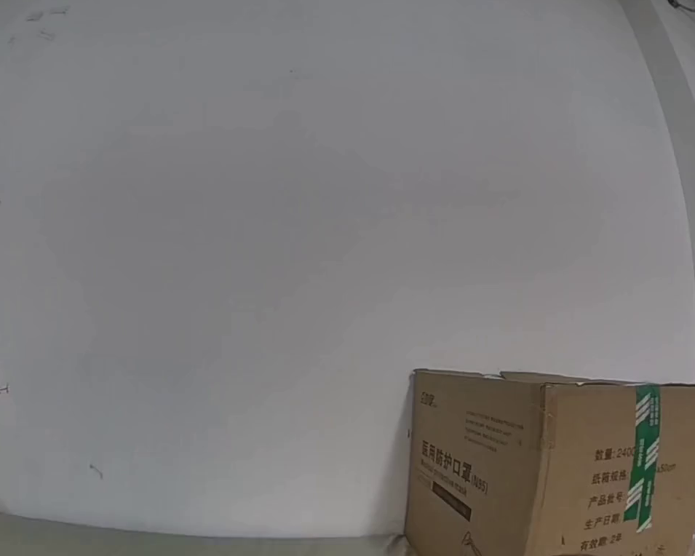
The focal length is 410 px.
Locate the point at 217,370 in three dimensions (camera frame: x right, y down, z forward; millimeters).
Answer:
(-356, 246, 1071)

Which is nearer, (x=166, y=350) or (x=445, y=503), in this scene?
(x=445, y=503)

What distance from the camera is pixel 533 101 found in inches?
56.27

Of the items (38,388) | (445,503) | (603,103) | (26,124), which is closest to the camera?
(445,503)

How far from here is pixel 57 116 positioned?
3.674ft

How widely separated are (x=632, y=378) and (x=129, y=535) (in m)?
1.77

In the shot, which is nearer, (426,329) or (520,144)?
(426,329)

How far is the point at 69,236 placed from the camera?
1058 mm

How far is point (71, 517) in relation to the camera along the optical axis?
89.0 cm

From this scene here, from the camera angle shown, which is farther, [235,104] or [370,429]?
[235,104]

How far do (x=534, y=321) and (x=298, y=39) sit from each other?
1.23 meters

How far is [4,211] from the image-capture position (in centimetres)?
102.9

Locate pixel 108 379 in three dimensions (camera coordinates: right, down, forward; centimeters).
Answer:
(-67.0, 26.5, 100.5)

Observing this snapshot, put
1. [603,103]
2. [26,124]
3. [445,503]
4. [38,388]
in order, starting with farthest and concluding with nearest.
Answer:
[603,103] → [26,124] → [38,388] → [445,503]

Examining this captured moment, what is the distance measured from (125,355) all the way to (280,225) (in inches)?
22.67

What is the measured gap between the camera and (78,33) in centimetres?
119.5

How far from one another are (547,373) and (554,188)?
645mm

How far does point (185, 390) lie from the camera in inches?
41.06

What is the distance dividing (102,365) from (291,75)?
1082 mm

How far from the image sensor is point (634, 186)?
1466 mm

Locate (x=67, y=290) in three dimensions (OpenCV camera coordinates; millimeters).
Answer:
(-812, 5, 1028)

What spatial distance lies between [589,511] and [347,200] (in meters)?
1.00

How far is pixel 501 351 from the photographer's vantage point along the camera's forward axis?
48.29 inches
